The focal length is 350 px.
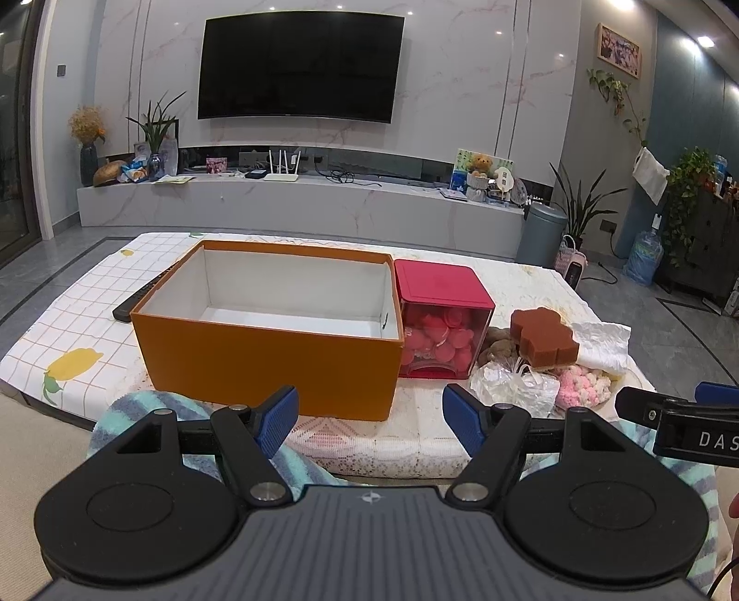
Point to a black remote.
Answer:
[126, 309]

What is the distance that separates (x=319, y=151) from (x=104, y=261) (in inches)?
62.36

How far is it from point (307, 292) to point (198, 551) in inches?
18.70

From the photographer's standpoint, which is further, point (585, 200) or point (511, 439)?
point (585, 200)

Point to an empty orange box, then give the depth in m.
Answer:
(273, 352), 0.314 m

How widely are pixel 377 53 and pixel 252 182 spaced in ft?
3.323

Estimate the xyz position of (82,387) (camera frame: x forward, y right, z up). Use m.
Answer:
(0.323, -0.373, -0.100)

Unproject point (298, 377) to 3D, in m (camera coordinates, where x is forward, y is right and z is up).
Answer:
(0.331, -0.070, -0.066)

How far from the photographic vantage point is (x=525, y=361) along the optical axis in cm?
40.1

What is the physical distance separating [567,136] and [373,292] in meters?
2.114

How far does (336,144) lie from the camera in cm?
188.1

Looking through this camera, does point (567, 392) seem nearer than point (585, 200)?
Yes

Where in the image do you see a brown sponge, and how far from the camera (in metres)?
[545,338], 0.392 metres

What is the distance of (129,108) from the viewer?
161.9 centimetres

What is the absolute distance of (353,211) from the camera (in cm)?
185.2

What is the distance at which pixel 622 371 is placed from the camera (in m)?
0.367

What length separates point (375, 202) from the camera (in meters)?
1.828

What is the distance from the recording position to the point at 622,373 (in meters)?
0.368

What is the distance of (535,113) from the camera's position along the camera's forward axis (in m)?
1.720

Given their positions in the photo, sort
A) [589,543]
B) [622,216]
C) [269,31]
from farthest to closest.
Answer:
1. [622,216]
2. [269,31]
3. [589,543]
